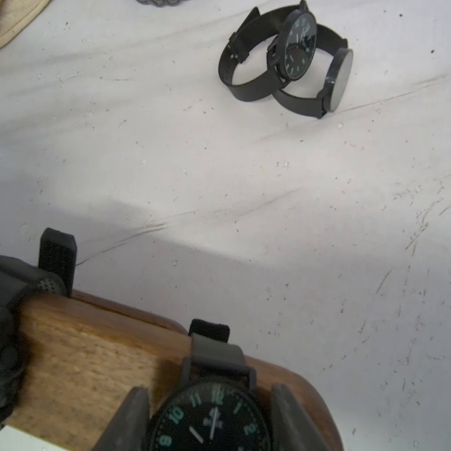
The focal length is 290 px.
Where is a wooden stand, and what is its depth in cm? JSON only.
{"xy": [104, 347], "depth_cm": 10.8}
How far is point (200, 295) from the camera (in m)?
0.20
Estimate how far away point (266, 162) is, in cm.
22.2
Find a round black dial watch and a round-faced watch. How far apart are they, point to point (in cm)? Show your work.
Round black dial watch: at (208, 444), depth ≈ 8.4 cm
Round-faced watch: at (312, 106), depth ≈ 21.4 cm
Difference across the image ≈ 16.9 cm
Depth difference = 21.4 - 8.4 = 13.0 cm
Distance = √(difference across the image² + depth difference²) = √(16.9² + 13.0²) = 21.3 cm
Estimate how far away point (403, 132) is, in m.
0.22
